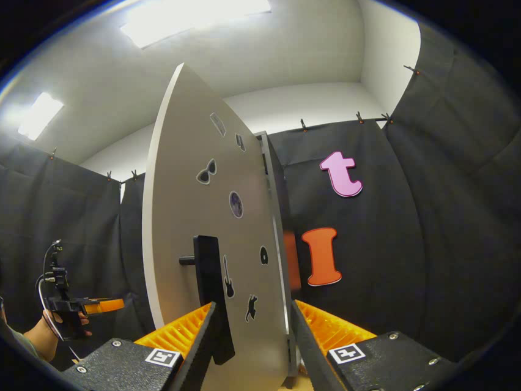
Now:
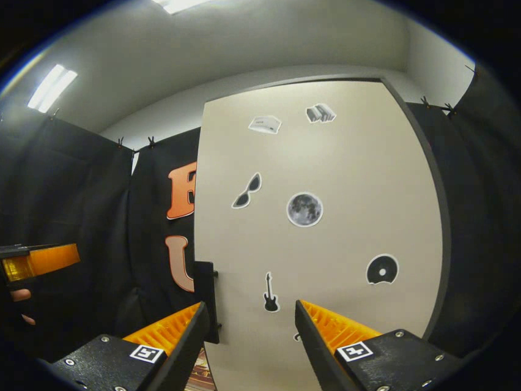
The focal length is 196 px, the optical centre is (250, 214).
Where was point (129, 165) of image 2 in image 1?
[118, 194]
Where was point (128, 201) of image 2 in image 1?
[120, 223]
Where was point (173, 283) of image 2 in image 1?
hidden
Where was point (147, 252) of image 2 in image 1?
[137, 261]
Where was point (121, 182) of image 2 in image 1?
[113, 209]
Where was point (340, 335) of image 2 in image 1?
on the gripper
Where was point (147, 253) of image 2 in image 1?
[139, 265]
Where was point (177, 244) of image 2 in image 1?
hidden
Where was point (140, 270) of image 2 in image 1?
[134, 280]
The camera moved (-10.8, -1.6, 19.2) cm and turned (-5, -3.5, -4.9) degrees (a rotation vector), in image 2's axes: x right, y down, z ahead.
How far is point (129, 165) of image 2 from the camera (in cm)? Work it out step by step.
Same point in image 1: (118, 194)
Lens distortion: too large to triangulate
Depth ~ 85.9 cm
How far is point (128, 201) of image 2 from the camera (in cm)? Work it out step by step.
Same point in image 1: (120, 223)
Lens distortion: too large to triangulate
Depth ~ 82.4 cm
